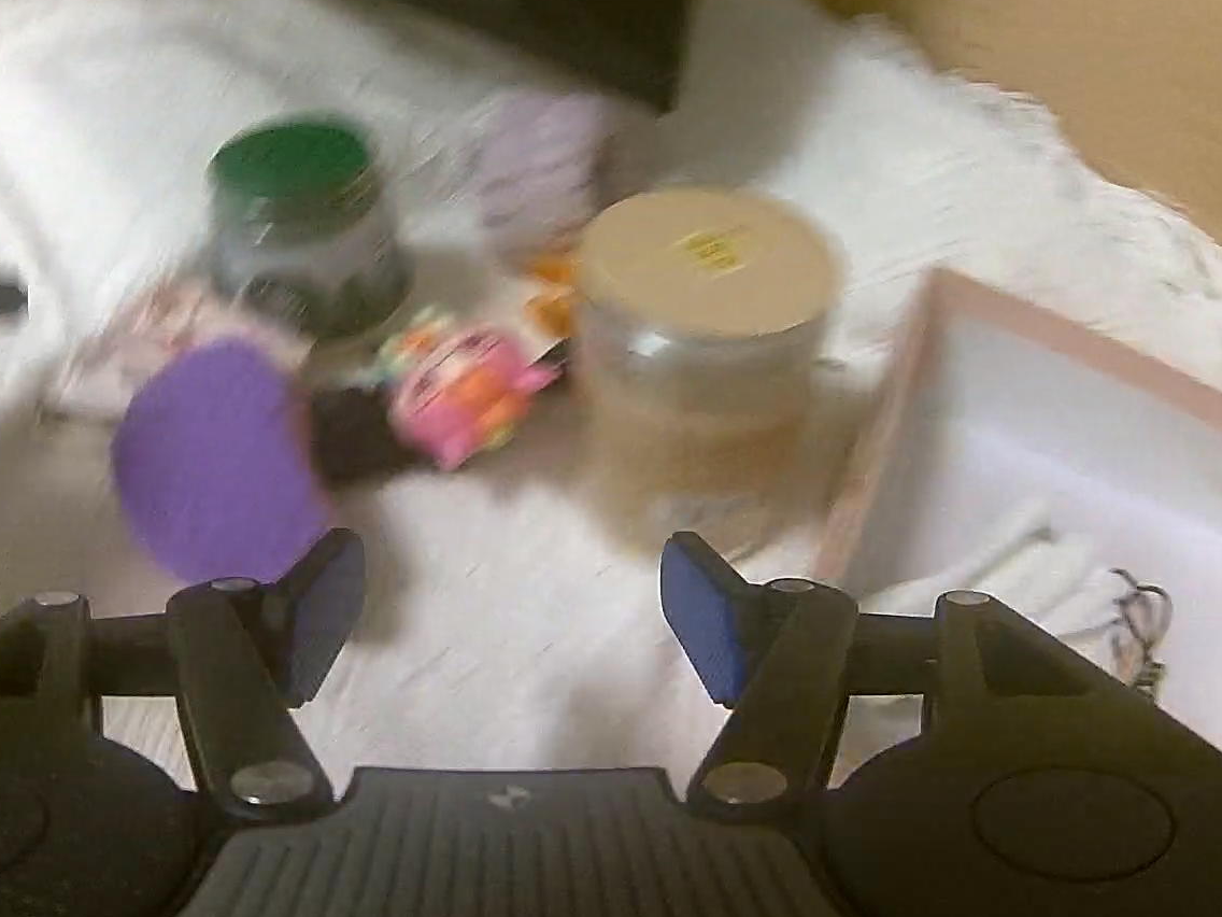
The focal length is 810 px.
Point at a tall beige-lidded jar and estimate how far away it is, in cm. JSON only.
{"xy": [706, 294], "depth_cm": 19.9}
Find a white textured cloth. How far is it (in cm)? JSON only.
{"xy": [48, 128], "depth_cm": 45.3}
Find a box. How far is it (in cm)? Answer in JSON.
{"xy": [1005, 405], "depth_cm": 27.9}
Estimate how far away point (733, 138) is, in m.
0.366
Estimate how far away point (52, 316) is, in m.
0.341
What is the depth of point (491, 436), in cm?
25.3
